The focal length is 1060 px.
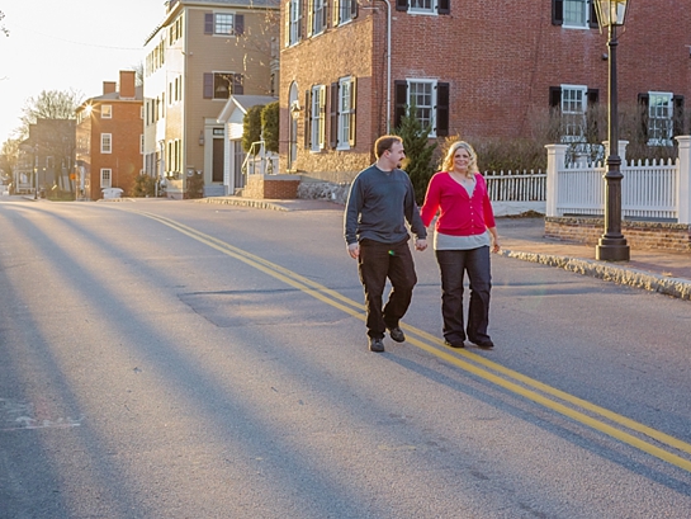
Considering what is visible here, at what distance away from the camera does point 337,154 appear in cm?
3437

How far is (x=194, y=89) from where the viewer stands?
178ft

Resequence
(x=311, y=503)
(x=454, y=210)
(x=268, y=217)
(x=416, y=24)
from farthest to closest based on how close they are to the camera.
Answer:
(x=416, y=24), (x=268, y=217), (x=454, y=210), (x=311, y=503)

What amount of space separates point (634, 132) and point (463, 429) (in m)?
23.3

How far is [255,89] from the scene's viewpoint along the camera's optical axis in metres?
55.0

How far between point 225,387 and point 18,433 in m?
1.62

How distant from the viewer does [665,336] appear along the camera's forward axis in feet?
32.4

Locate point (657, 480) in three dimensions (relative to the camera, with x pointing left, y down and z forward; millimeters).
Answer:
(-1607, 1137, 5500)

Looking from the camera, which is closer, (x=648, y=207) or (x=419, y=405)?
(x=419, y=405)

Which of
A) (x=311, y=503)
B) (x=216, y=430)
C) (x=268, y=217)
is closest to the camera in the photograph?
(x=311, y=503)

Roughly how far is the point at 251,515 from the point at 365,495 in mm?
612

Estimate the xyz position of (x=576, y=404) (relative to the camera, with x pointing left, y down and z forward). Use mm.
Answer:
(-1560, 977, 7200)

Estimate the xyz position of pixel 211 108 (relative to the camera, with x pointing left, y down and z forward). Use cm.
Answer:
(695, -781, 5455)

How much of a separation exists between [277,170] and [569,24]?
12.0 meters

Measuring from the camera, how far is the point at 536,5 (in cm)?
3270

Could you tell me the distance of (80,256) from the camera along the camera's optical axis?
16620 mm

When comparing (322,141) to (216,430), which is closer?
(216,430)

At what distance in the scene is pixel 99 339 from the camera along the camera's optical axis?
32.1ft

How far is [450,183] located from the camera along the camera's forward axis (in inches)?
364

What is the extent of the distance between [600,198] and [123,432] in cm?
1373

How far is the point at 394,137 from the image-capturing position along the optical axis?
919 centimetres

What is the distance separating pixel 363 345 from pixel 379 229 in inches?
41.1

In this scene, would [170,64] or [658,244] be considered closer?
[658,244]
